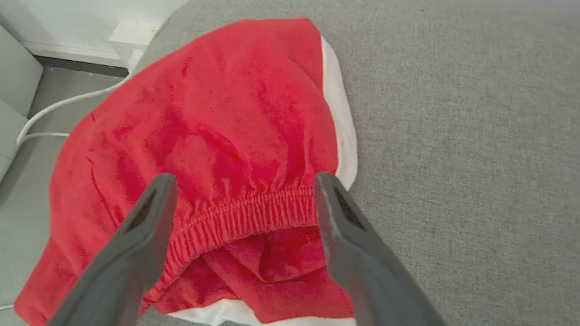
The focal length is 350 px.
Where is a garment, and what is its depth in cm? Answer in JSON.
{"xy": [204, 128], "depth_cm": 19.5}
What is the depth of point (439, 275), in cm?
17.7
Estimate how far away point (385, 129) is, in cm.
22.2
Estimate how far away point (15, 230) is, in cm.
68.8
